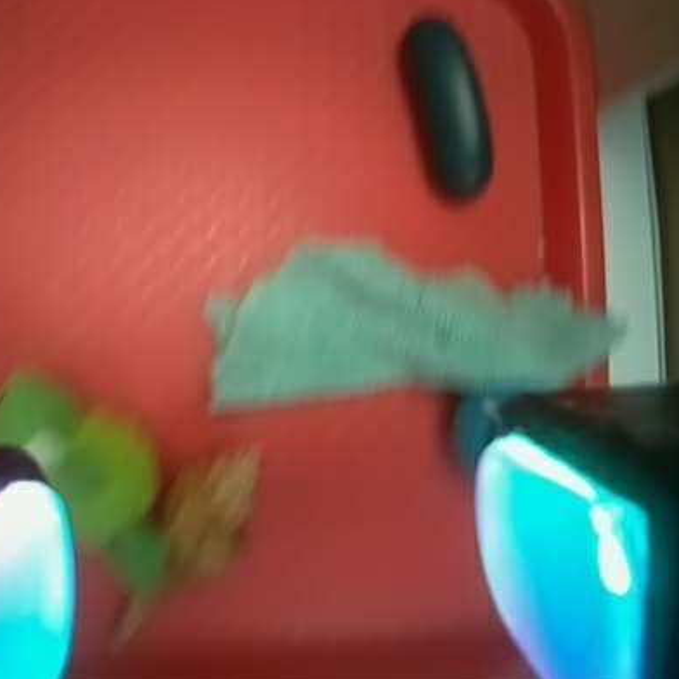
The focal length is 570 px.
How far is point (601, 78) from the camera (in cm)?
23.1
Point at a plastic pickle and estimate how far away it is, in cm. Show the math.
Location: (446, 104)
Endpoints: (424, 19), (474, 193)
Apparent size = sqrt((474 - 424)^2 + (193 - 19)^2) = 181 px
Actual size ≈ 7.2 cm
Distance from the camera = focal length * actual size / apparent size = 570 * 7.2 / 181 = 22.7 cm
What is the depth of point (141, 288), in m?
0.214
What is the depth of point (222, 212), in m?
0.221
